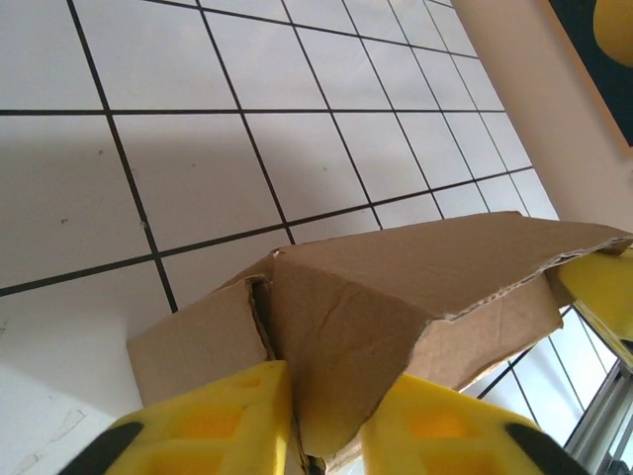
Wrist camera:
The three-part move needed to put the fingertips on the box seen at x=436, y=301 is 2.0 centimeters right, 3.3 centimeters up and 1.3 centimeters back.
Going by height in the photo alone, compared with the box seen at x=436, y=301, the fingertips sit lower.
